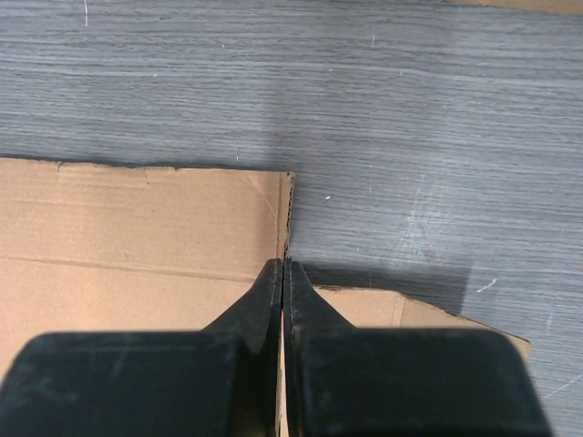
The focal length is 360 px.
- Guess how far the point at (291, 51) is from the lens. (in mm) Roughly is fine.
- 176 mm.
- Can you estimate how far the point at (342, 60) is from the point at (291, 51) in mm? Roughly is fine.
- 25 mm.
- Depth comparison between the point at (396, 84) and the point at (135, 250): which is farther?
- The point at (135, 250).
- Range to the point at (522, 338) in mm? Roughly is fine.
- 206 mm.
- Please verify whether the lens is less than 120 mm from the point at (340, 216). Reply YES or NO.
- NO.
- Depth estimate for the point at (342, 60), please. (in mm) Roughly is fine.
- 174 mm.
